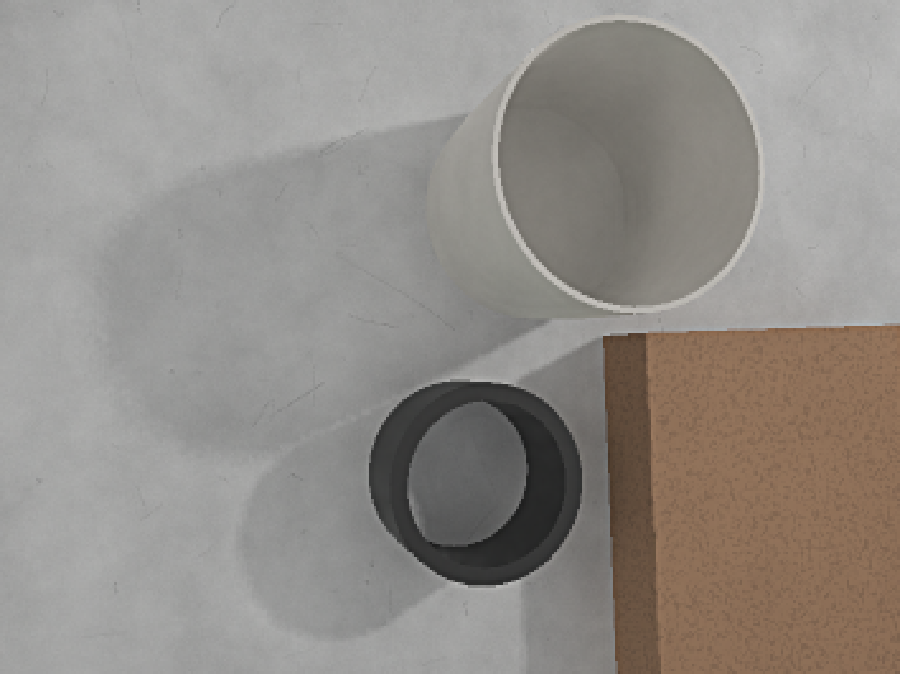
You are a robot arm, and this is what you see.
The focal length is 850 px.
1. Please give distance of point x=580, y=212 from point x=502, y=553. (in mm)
181 millimeters
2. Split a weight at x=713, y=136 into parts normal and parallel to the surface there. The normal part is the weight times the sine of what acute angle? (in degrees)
1 deg
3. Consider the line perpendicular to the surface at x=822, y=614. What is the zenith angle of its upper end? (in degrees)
0 deg
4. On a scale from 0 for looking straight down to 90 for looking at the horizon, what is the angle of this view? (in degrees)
17 deg
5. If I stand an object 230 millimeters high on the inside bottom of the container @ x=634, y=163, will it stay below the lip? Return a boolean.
false
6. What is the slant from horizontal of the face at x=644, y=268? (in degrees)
88 deg
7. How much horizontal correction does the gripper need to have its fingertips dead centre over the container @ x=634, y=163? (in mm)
189 millimeters
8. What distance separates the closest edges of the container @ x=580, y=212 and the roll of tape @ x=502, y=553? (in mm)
35 millimeters
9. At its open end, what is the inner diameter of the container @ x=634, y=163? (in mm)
115 millimeters
